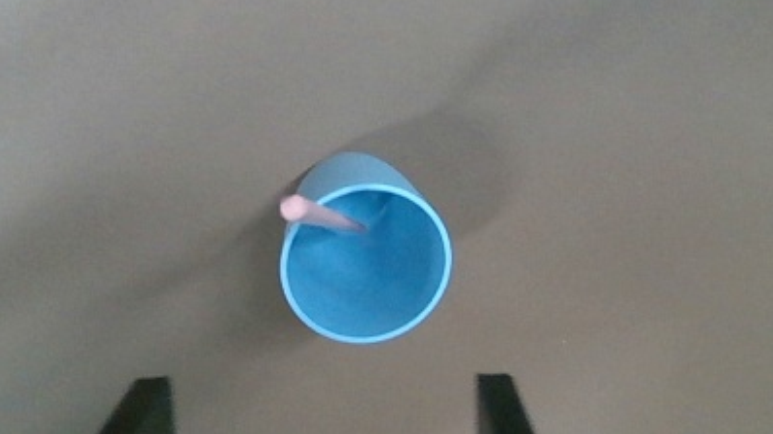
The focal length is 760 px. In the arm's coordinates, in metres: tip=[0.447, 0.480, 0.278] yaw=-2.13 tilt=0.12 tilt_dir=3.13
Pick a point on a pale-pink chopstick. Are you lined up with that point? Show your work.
Pale-pink chopstick: pixel (320, 217)
Where the gripper would land: (319, 127)
Offset right in the picture ≈ -0.001 m
Offset up in the picture ≈ -0.016 m
Picture right, in the arm's axes = (cos(yaw), sin(yaw)) = (cos(-2.13), sin(-2.13)) = (-0.531, -0.848)
Picture up, in the arm's axes = (-sin(yaw), cos(yaw)) = (0.848, -0.531)
Move = offset right * picture right + offset up * picture up = -0.001 * (-0.531, -0.848) + (-0.016) * (0.848, -0.531) = (-0.013, 0.009) m
Goal = tip + move = (0.447, 0.480) + (-0.013, 0.009) = (0.434, 0.489) m
Distance to move = sqrt((-0.013)^2 + 0.009^2) = 0.016 m
Lined up (within 0.02 m)? 0.016 < 0.02, so yes
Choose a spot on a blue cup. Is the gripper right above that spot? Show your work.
Blue cup: pixel (367, 265)
Where the gripper would land: (319, 127)
Offset right in the picture ≈ 0.024 m
Offset up in the picture ≈ -0.070 m
Picture right, in the arm's axes = (cos(yaw), sin(yaw)) = (cos(-2.13), sin(-2.13)) = (-0.531, -0.848)
Picture up, in the arm's axes = (-sin(yaw), cos(yaw)) = (0.848, -0.531)
Move = offset right * picture right + offset up * picture up = 0.024 * (-0.531, -0.848) + (-0.070) * (0.848, -0.531) = (-0.072, 0.017) m
Goal = tip + move = (0.447, 0.480) + (-0.072, 0.017) = (0.375, 0.497) m
Distance to move = sqrt((-0.072)^2 + 0.017^2) = 0.074 m
Lined up (within 0.02 m)? 0.074 >= 0.02, so no
